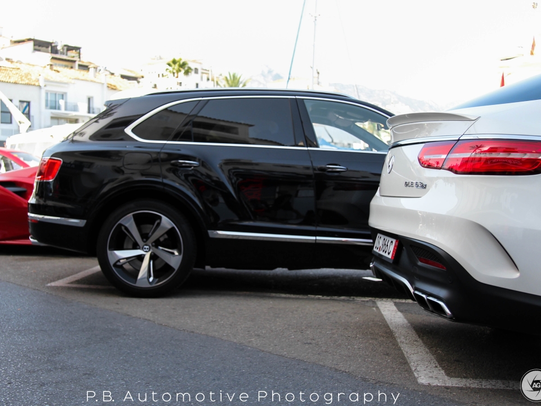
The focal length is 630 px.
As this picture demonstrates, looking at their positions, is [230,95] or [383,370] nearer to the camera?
[383,370]

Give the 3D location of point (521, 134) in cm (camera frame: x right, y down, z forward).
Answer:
(115, -31, 295)

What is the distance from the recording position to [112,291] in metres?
5.39

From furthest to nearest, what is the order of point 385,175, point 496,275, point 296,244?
point 296,244, point 385,175, point 496,275

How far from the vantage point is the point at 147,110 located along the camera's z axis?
17.4ft

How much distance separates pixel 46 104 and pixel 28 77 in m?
2.52

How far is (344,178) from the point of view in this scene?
4.99 meters

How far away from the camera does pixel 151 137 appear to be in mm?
5200

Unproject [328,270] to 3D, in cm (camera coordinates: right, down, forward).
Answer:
(65, 75, 711)

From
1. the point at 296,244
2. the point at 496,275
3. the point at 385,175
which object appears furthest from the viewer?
the point at 296,244

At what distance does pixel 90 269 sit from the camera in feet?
21.8

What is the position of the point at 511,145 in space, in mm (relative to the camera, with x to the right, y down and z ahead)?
(1104, -265, 2952)

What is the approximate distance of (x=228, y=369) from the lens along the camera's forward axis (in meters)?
3.36

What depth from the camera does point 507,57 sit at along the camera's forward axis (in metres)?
16.8

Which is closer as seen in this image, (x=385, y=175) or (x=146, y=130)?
(x=385, y=175)

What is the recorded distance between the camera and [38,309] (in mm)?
4621

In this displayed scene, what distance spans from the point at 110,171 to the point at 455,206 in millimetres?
2967

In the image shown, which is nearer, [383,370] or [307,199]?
[383,370]

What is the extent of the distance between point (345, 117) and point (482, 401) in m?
2.82

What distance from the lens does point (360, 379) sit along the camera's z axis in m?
3.28

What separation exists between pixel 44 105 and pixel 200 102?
49077 mm

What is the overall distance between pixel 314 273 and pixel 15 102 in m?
46.7

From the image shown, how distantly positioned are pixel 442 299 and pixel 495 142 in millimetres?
784
